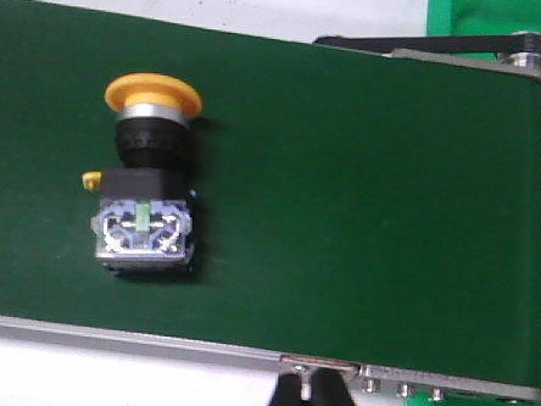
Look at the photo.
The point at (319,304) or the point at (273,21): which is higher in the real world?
the point at (319,304)
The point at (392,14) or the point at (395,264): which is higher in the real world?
the point at (395,264)
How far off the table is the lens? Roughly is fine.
roughly 313 mm
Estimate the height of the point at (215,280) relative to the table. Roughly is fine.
roughly 66 mm
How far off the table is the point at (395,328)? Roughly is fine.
roughly 67 mm
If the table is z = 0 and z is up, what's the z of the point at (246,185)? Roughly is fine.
roughly 65 mm
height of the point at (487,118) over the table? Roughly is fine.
roughly 66 mm
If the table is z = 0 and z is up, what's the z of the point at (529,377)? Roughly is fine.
roughly 68 mm
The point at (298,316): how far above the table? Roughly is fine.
roughly 67 mm
